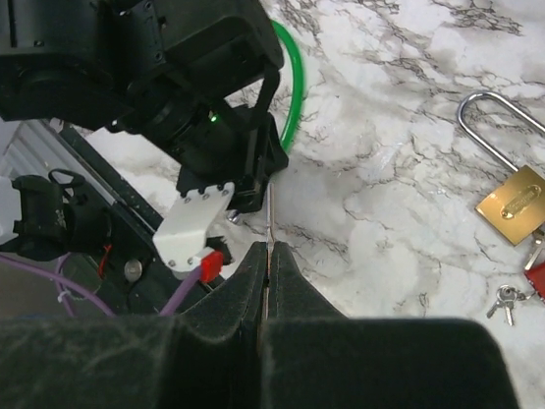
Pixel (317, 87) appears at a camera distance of 432 millimetres.
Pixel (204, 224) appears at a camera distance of 294 millimetres.
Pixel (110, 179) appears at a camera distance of 565 millimetres.
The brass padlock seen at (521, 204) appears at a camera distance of 312 millimetres.
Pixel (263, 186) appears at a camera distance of 342 millimetres.
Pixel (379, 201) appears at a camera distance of 383 millimetres.
